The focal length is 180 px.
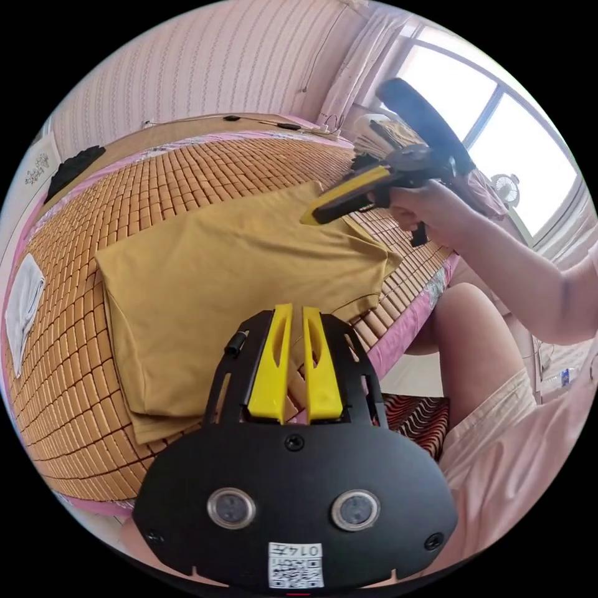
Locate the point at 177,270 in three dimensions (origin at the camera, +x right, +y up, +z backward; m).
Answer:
(-0.165, 0.047, -0.196)

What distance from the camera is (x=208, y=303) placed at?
0.19 m

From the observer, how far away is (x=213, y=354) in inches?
6.61

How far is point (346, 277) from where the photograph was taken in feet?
0.87

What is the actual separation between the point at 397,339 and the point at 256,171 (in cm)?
49.2

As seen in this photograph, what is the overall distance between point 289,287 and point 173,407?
0.20 metres

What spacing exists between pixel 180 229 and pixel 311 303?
0.24 m

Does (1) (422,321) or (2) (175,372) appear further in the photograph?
(1) (422,321)

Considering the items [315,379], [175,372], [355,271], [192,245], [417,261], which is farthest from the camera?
[417,261]

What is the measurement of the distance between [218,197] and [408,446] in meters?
0.41

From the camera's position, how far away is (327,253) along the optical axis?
27.8 centimetres

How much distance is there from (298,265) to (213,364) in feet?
0.56

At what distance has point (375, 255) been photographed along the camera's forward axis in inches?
12.23

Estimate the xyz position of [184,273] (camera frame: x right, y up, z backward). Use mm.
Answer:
(-152, 41, -197)

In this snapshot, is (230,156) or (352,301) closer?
(352,301)

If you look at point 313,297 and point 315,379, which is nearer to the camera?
point 315,379

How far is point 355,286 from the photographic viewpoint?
0.26m

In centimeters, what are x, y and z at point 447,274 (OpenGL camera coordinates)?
(44.8, 9.5, -42.3)

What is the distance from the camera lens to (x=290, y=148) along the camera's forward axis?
522 mm

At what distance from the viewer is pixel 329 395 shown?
66 mm

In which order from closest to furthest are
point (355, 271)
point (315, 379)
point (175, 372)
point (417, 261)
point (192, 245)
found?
1. point (315, 379)
2. point (175, 372)
3. point (192, 245)
4. point (355, 271)
5. point (417, 261)

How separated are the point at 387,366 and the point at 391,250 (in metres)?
0.25

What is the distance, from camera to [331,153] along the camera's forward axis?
0.61m
